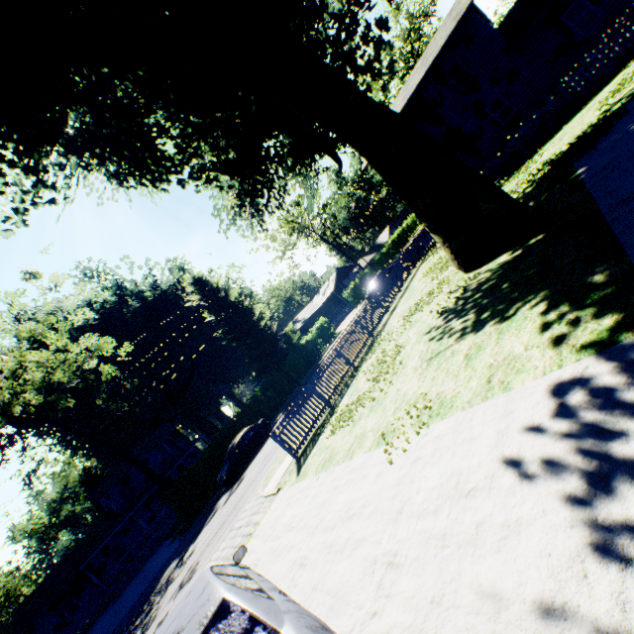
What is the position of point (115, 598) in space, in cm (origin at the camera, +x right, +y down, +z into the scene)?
(-1789, 2500, 2812)

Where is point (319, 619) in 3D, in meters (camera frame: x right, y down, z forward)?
(0.02, 2.68, 2.80)

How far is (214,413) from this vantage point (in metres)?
68.5

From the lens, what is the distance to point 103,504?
133 feet

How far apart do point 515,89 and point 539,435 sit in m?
24.5

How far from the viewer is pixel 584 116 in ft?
41.1

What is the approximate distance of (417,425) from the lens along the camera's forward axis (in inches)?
224

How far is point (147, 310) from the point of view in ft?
152

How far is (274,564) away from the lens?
645cm

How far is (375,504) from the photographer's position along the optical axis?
195 inches

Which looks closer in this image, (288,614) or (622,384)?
(288,614)

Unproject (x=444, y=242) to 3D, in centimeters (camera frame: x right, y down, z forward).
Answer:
(401, -236, 998)

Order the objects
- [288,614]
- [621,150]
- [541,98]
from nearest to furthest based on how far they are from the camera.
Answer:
[288,614]
[621,150]
[541,98]

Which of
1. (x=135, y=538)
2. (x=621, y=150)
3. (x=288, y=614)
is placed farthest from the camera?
(x=135, y=538)

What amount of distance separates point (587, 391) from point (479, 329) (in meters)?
3.27

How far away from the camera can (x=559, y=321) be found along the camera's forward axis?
4.47 metres

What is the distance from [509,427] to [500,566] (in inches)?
60.4

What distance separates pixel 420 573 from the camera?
131 inches

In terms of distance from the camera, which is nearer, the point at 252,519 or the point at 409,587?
the point at 409,587

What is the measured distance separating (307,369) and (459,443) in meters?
29.2

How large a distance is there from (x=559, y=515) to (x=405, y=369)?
587 cm

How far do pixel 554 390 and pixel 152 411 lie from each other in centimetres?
6281

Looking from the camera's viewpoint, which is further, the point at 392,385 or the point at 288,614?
the point at 392,385
